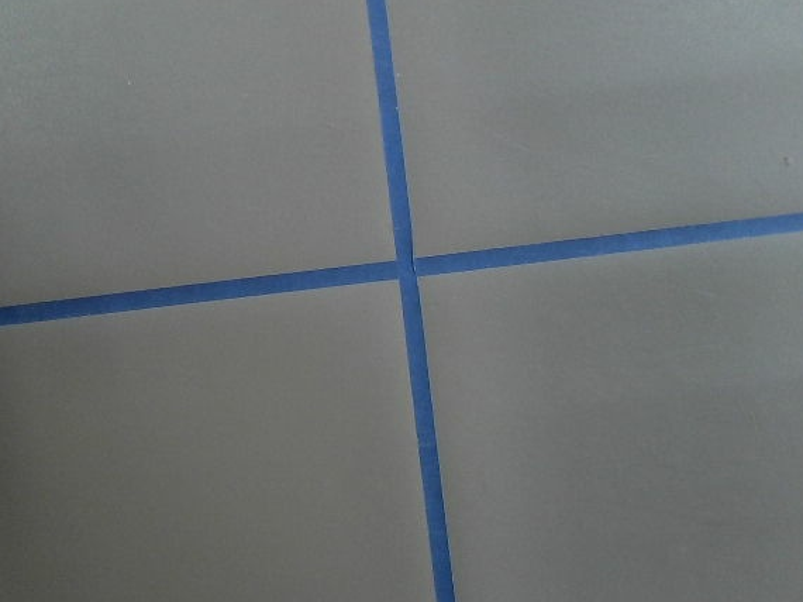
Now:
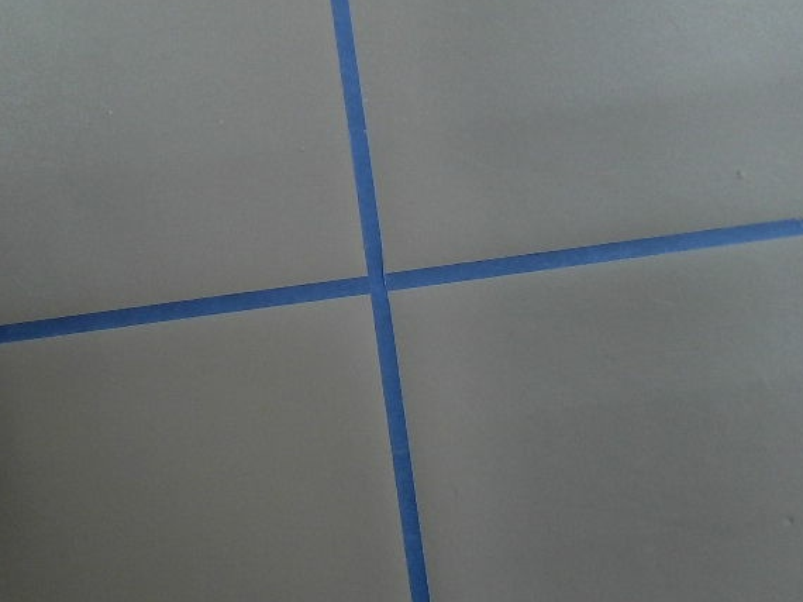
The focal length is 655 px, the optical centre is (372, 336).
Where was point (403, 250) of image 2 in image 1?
[435, 233]
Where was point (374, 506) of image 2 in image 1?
[398, 500]
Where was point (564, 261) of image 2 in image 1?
[602, 248]
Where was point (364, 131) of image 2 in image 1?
[395, 108]
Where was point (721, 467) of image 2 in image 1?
[760, 465]
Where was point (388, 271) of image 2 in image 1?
[418, 255]
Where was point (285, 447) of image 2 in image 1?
[307, 437]
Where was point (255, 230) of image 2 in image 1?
[280, 210]
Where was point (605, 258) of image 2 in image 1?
[644, 246]
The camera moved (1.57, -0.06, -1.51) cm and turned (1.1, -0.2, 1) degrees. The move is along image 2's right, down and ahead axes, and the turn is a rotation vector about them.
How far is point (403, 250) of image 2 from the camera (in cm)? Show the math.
In image 1: (435, 233)
Lens distortion: small
With the camera's turn undone = (435, 233) rotated by (-1.1, 0.2, -1) degrees = (435, 245)
Disparity in x = 435 - 403 = 32 px
Pixels from centre = 435 - 372 = 63 px
Depth = (focal length * move right - pixels from centre * move ahead) / disparity = (655 * 1.57 - 63 * (-1.51)) / 32 = (1028.35 - (-95.13)) / 32 = 1123.48 / 32 = 35.1 cm
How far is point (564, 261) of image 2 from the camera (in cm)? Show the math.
In image 1: (602, 248)
Lens distortion: small
With the camera's turn undone = (602, 248) rotated by (-1.1, 0.2, -1) degrees = (603, 257)
Disparity in x = 603 - 564 = 39 px
Pixels from centre = 603 - 372 = 231 px
Depth = (focal length * move right - pixels from centre * move ahead) / disparity = (655 * 1.57 - 231 * (-1.51)) / 39 = (1028.35 - (-348.81)) / 39 = 1377.16 / 39 = 35.3 cm
